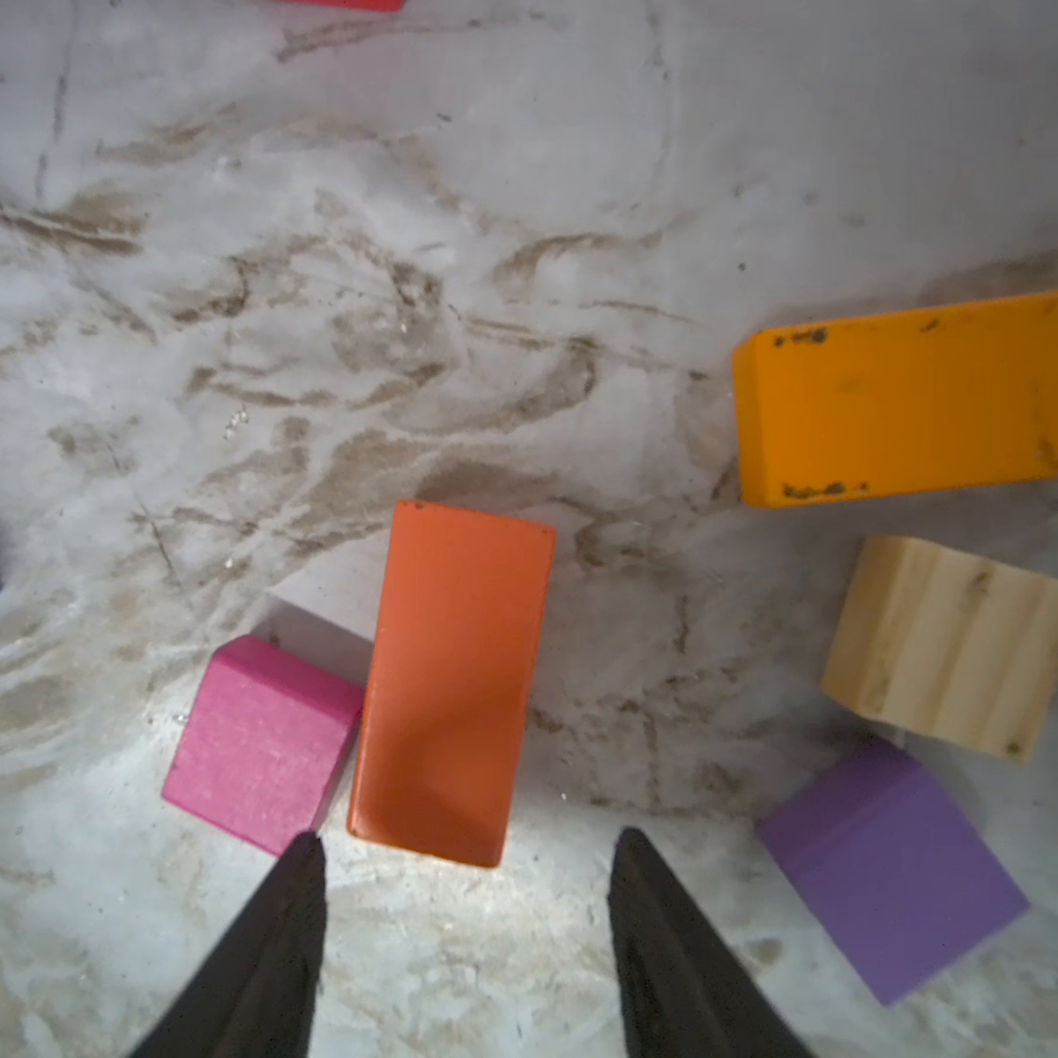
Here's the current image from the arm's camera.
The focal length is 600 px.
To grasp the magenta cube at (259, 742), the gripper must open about 3.0 centimeters.
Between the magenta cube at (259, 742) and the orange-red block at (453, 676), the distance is 3.9 centimeters.
